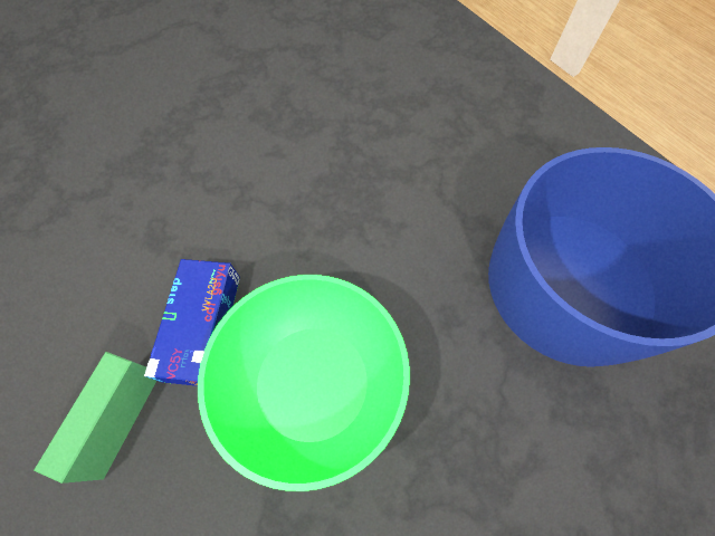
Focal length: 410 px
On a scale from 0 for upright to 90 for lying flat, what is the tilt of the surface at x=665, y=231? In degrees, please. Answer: 3
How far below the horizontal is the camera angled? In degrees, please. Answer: 65
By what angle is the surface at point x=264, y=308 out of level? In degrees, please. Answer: 68
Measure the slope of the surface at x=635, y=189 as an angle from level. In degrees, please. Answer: 89
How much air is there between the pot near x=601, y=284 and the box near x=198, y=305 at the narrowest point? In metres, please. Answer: 0.177
